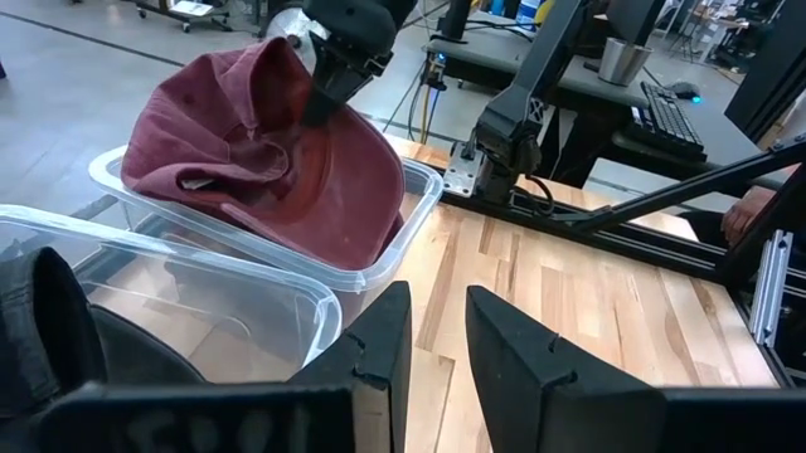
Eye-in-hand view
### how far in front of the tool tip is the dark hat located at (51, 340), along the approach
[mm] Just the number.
114

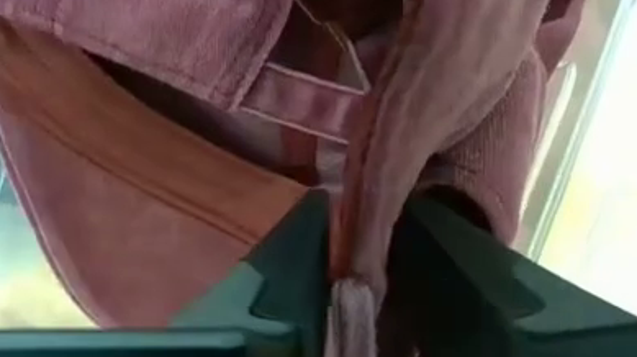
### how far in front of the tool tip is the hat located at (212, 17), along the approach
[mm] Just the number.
36

